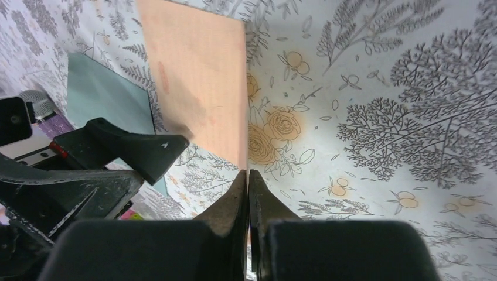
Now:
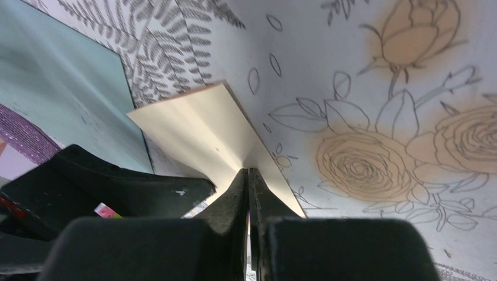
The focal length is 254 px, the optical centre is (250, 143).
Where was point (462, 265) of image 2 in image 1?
[310, 198]
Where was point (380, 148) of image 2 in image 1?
[256, 132]
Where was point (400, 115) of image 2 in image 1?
[256, 116]
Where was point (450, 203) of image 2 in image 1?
[288, 158]
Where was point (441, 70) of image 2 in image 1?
[259, 98]
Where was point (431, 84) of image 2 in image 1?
[259, 103]
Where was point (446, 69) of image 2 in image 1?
[260, 97]
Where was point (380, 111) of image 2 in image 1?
[250, 115]
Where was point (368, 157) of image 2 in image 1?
[254, 138]
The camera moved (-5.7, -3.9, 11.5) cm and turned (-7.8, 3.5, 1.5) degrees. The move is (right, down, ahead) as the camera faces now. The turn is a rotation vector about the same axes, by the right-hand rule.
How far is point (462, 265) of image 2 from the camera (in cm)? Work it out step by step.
Match in image 1: (310, 198)
Lens distortion: small
Without the rotation = (310, 198) rotated by (7.8, -3.5, -1.5) degrees = (294, 161)
Shift in x = 294 - 462 = -168 px
Pixels from centre = 294 - 250 = 44 px
Depth = (focal length · move right - pixels from centre · move ahead) / shift = (254 · (-5.7) - 44 · 11.5) / (-168) = (-1447.8 - 506) / (-168) = -1953.8 / (-168) = 11.6 cm
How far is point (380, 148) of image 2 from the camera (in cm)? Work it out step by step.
Match in image 1: (256, 132)
Lens distortion: small
Without the rotation = (256, 132) rotated by (7.8, -3.5, -1.5) degrees = (240, 97)
Shift in x = 240 - 380 = -140 px
Pixels from centre = 240 - 250 = -10 px
Depth = (focal length · move right - pixels from centre · move ahead) / shift = (254 · (-5.7) - (-10) · 11.5) / (-140) = (-1447.8 - (-115)) / (-140) = -1332.8 / (-140) = 9.5 cm
